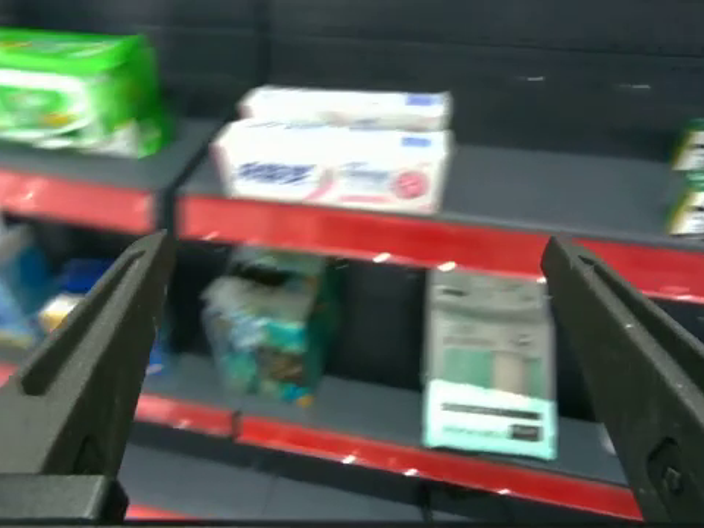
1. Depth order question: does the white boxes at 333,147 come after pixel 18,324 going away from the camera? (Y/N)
N
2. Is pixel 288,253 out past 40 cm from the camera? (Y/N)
Y
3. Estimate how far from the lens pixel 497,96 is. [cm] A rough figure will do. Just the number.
59
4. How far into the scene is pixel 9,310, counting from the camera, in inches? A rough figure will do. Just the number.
26
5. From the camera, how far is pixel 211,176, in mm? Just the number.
443
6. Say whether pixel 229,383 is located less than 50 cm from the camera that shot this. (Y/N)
N
